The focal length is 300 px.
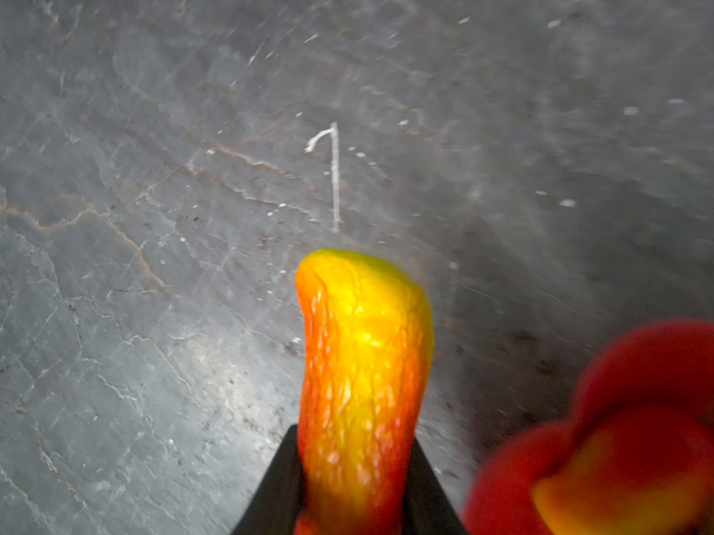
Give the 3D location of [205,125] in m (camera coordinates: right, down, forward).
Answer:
(-0.105, -0.092, 0.205)

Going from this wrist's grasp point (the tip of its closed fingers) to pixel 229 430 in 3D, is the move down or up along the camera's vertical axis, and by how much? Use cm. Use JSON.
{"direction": "down", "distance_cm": 4.3}

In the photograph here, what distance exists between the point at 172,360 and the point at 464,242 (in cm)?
19.5

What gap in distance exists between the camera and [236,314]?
18.9 centimetres

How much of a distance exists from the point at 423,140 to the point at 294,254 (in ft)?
0.355

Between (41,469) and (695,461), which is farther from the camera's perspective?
(41,469)

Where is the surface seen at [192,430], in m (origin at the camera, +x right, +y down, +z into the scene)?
(-0.101, 0.094, 0.183)

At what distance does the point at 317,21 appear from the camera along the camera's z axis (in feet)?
0.680

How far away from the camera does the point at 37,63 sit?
0.730 feet

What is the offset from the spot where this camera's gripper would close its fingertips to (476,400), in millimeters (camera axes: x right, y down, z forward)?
(71, 22, 80)

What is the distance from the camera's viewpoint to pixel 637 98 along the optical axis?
18.8cm

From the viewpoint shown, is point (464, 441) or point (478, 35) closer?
point (464, 441)

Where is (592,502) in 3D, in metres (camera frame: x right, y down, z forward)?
(0.106, 0.099, 0.137)

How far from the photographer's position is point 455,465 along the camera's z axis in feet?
0.563

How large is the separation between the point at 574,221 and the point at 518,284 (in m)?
0.050

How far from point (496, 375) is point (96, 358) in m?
0.250

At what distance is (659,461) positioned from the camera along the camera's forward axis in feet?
0.444

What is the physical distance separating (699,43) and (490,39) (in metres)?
0.126

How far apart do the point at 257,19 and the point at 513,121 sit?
0.617 feet

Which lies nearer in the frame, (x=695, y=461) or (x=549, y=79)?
(x=695, y=461)

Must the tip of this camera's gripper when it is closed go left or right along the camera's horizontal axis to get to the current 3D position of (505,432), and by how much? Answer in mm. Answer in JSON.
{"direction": "right", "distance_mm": 86}

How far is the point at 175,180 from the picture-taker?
7.96 inches

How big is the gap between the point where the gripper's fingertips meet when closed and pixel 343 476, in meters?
0.033

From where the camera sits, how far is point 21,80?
0.222m

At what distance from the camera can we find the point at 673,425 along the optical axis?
0.140m
